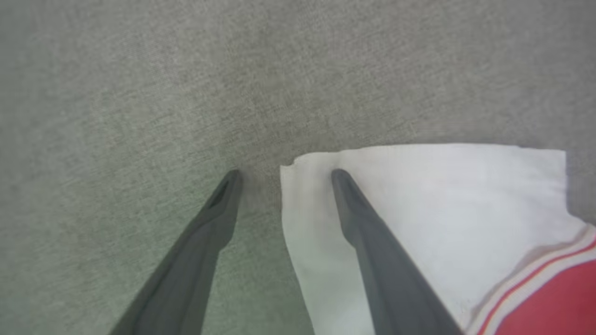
Give the depth of the spot at (352, 98) relative to the camera. Tell me briefly.

Approximately 112 mm.

Depth to the spot at (368, 126), please. Tell me briefly.

113 mm or so.

How far away does the spot at (107, 52) sit from the point where this was shot? Answer in a sentence.

It's roughly 110 mm from the lens.

What's the depth of the spot at (198, 113) in this frame? Tell me briefly.

Approximately 110 mm.

how far is it the spot at (109, 230) to the spot at (107, 52)
Tell me briefly.

Somewhere around 88 mm.

